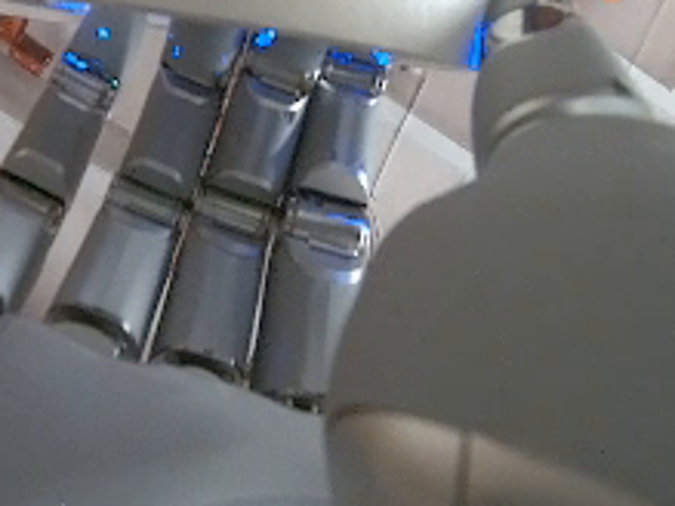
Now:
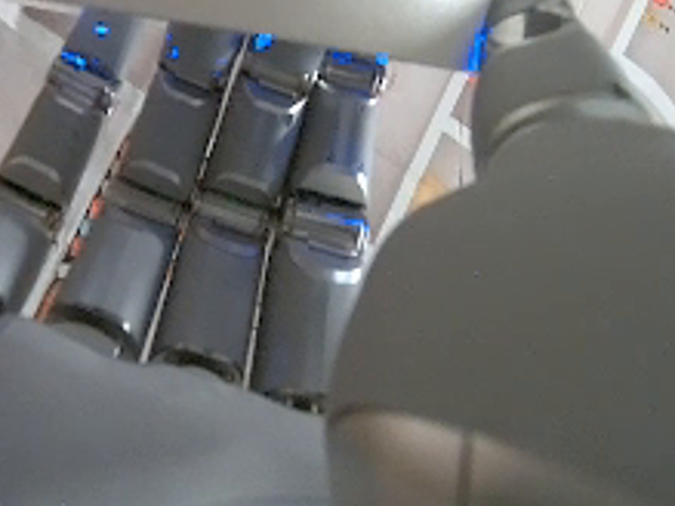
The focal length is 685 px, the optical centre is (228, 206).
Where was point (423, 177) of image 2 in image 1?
hidden
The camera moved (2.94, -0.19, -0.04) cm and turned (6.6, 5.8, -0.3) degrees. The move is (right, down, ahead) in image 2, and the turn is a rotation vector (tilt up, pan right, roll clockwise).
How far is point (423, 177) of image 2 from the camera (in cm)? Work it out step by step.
Match in image 1: hidden, so can't triangulate
Depth by eye ≈ 73.9 cm
